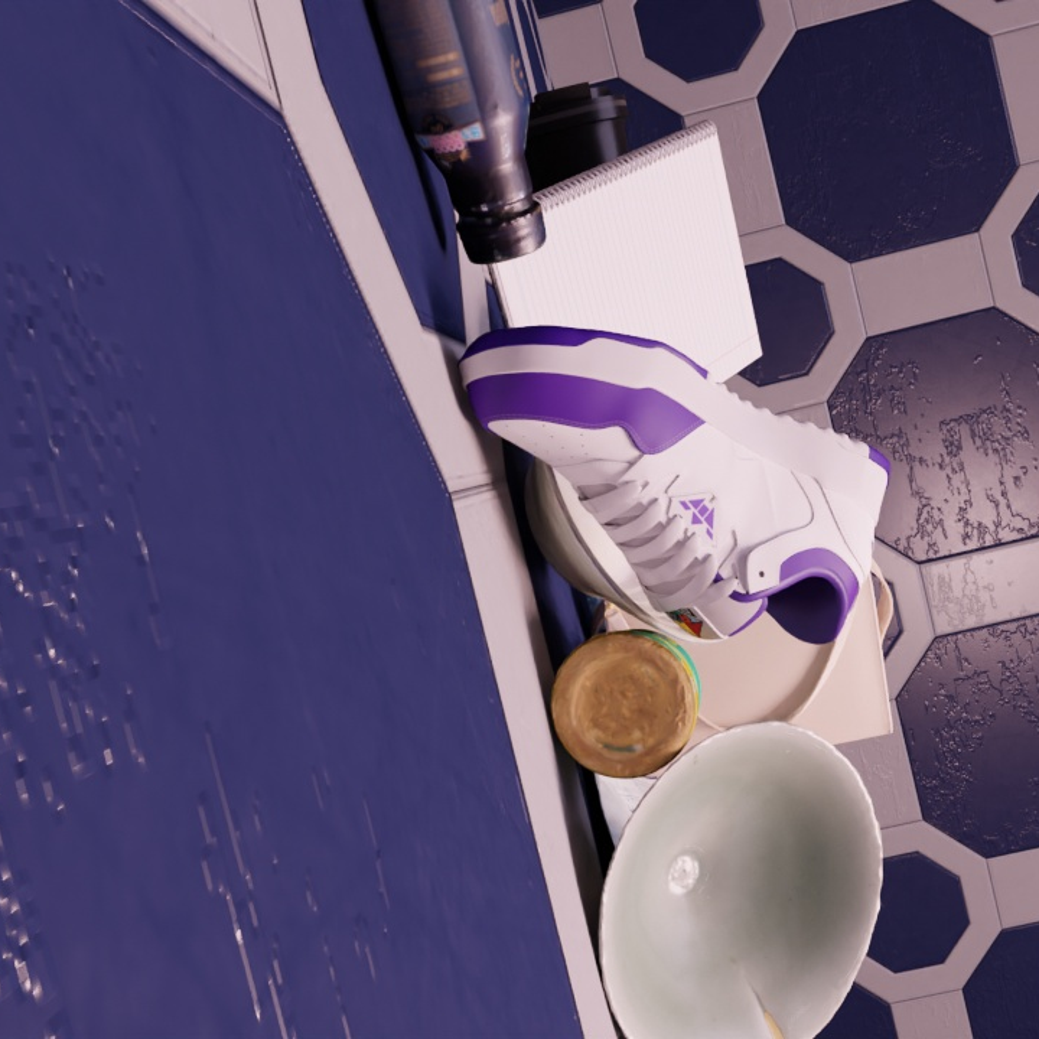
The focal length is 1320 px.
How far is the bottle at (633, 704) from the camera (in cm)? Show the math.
Edge pixels: (549, 704), (699, 704)
Physical span ≈ 7.9 cm
Apparent span = 699 - 549 = 150 px
Distance from the camera = focal length · physical span / apparent span = 1320 · 7.9 / 150 = 69.5 cm
